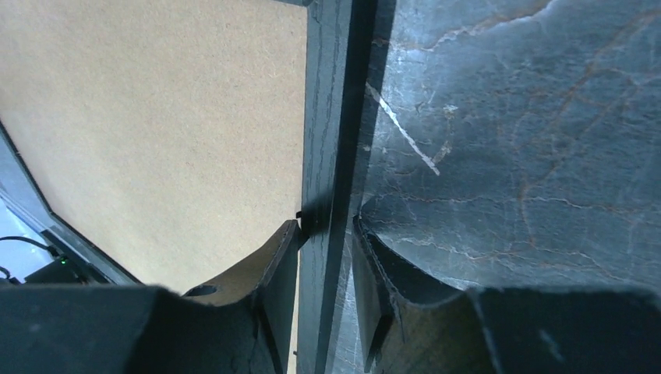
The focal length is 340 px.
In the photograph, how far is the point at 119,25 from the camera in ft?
0.539

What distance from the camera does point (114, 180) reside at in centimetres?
26.7

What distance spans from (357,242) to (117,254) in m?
0.350

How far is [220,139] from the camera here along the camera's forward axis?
163mm

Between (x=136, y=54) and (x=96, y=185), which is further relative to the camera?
(x=96, y=185)

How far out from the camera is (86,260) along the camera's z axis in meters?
0.510

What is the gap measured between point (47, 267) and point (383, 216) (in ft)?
2.086

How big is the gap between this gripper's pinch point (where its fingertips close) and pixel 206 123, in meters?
0.077

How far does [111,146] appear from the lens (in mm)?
239

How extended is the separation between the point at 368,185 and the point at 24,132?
38.8cm

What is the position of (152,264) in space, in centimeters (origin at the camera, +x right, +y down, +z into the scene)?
(-16.9, 7.3, 32.1)

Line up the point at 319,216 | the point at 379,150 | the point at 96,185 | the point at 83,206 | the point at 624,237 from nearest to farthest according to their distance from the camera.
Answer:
the point at 624,237, the point at 379,150, the point at 319,216, the point at 96,185, the point at 83,206

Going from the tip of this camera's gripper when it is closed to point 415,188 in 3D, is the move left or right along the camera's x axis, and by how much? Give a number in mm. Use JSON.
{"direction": "right", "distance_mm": 34}

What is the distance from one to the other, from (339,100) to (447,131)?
3.7 cm

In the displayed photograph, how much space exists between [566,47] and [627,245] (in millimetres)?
59

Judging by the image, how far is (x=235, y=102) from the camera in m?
0.144

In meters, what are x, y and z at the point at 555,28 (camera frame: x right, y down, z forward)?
(0.055, -0.039, 0.081)

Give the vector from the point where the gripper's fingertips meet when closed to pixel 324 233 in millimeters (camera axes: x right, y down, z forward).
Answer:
(0, 4, 4)

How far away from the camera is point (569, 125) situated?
0.292 ft

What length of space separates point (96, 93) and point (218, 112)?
11.8 centimetres

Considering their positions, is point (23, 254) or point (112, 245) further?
point (23, 254)

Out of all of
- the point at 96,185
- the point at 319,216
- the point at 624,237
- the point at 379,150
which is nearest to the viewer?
the point at 624,237

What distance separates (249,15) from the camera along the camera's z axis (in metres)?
0.118

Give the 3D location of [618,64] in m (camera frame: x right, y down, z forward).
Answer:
(0.067, -0.029, 0.078)

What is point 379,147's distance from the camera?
0.410 ft

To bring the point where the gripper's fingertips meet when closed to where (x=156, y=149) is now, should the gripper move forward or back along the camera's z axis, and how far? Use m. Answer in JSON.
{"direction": "forward", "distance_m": 0.055}

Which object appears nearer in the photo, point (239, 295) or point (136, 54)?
point (239, 295)
